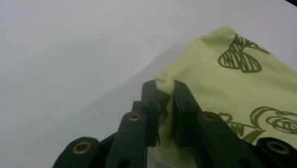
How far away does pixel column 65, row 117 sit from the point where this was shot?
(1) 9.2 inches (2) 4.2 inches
2

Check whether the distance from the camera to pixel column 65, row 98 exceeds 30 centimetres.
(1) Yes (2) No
2

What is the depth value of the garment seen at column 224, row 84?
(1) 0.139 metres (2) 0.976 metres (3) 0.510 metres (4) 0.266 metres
1

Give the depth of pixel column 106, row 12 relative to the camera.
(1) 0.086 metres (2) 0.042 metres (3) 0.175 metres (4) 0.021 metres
3

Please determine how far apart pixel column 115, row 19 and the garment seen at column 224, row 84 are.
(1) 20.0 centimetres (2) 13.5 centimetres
2

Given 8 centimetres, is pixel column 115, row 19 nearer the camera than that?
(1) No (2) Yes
1

